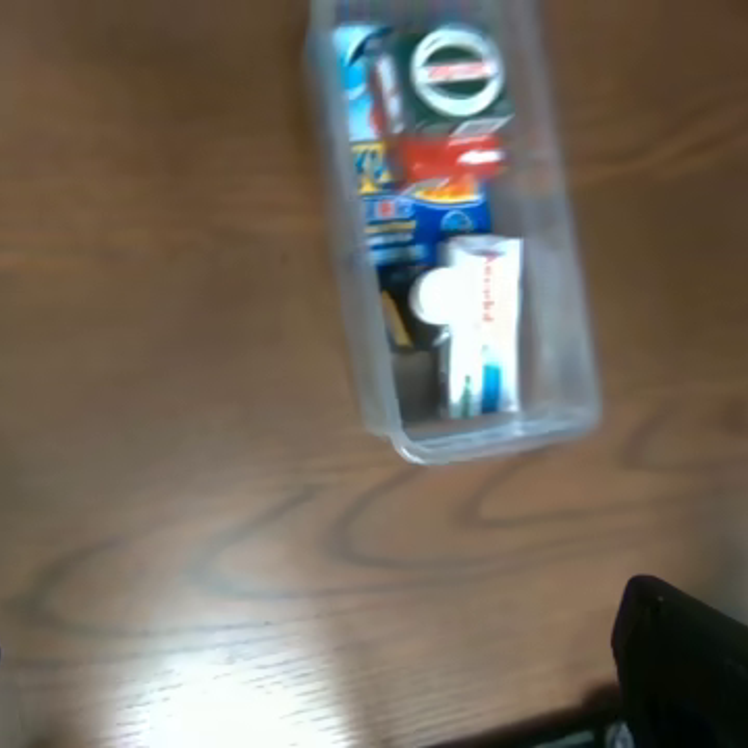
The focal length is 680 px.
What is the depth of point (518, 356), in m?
0.468
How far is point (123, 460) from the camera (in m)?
0.458
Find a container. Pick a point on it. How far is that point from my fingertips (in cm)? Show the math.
Where the fingertips would meet: at (281, 614), depth ≈ 9.5 cm
Container: at (578, 312), depth ≈ 41.4 cm
Forward = object depth - fingertip depth = 41.4 - 9.5 = 31.9 cm
Right of the fingertips ≈ 18.0 cm
Down from the fingertips ≈ -7.2 cm
Straight-line distance = √(forward² + right² + down²) = √(31.9² + 18.0² + (-7.2)²) = 37.3 cm
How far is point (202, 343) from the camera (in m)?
0.472
